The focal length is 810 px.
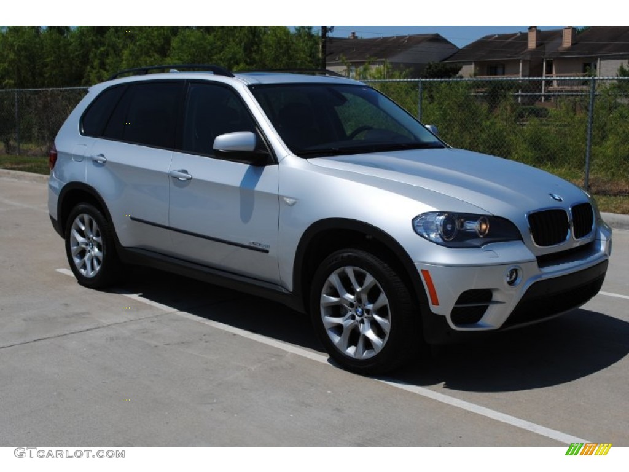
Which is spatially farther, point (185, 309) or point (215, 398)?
point (185, 309)

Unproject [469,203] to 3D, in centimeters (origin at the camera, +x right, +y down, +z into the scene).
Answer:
(89, -18, 466)

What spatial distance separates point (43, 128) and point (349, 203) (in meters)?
17.5

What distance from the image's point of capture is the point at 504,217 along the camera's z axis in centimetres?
463

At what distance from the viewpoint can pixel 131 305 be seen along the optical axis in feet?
21.9

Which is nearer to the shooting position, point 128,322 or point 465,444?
point 465,444

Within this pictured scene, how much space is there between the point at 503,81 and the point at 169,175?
28.0ft

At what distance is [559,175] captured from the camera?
1300cm

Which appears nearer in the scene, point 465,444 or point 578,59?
point 465,444

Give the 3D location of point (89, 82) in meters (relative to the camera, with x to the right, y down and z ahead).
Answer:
(-8.84, -6.03, 32.00)

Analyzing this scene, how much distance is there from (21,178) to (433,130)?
12.0m

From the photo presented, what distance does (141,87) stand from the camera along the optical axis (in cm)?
671

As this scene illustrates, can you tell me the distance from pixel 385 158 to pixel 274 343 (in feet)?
4.90

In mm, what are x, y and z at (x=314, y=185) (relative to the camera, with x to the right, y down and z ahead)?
(2, -314, 5105)

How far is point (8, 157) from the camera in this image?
67.2 ft

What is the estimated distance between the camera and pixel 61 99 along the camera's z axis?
19969 millimetres

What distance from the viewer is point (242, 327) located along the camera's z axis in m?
6.07

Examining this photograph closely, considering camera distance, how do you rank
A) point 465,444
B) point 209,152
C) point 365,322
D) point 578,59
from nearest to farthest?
point 465,444 → point 365,322 → point 209,152 → point 578,59

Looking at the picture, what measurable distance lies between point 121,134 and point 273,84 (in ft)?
4.99

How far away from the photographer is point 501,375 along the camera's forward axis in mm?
5035

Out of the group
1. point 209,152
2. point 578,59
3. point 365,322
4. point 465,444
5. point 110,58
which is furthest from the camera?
point 578,59

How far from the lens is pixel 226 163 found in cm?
569

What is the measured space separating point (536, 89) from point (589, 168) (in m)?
36.4
